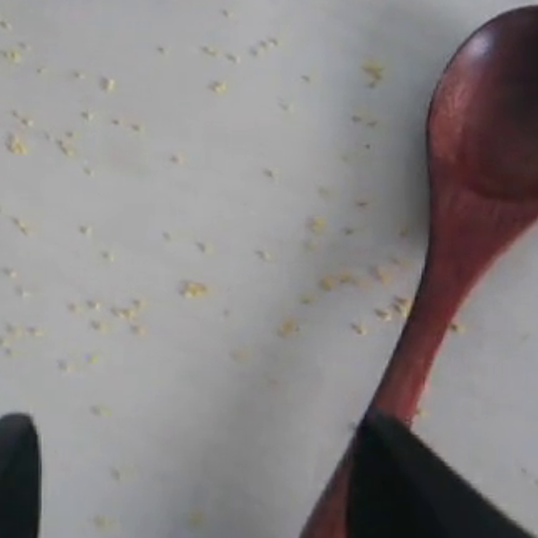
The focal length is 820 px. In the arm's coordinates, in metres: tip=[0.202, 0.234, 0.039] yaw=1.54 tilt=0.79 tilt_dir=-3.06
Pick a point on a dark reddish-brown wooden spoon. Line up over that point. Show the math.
Dark reddish-brown wooden spoon: pixel (528, 95)
Spot straight below the gripper: (222, 519)
Offset right in the picture ≈ 0.073 m
Offset up in the picture ≈ 0.094 m
Picture right, in the arm's axes = (cos(yaw), sin(yaw)) = (cos(1.54), sin(1.54)) = (0.031, 1.000)
Picture up, in the arm's axes = (-sin(yaw), cos(yaw)) = (-1.000, 0.031)
Move = offset right · picture right + offset up · picture up = 0.073 · (0.031, 1.000) + 0.094 · (-1.000, 0.031) = (-0.092, 0.076) m
Goal = tip + move = (0.202, 0.234) + (-0.092, 0.076) = (0.110, 0.310) m
Distance to move = √((-0.092)² + 0.076²) = 0.119 m
Already lined up (within 0.02 m)? 0.119 ≥ 0.02, so no
